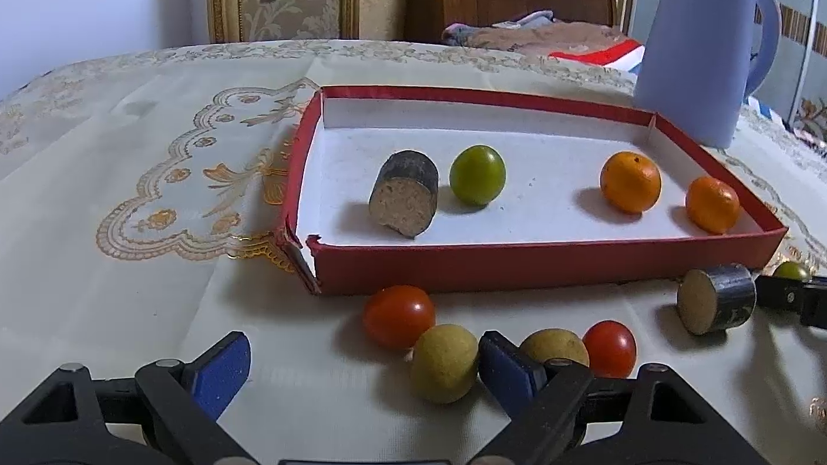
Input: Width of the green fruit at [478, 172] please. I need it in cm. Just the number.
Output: 3.2
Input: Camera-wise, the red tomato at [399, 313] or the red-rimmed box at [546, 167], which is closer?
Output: red tomato
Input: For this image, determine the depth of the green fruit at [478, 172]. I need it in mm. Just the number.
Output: 240
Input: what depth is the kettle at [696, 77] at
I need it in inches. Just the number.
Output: 14.6
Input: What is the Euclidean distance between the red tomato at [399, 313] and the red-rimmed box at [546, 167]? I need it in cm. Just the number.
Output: 20.0
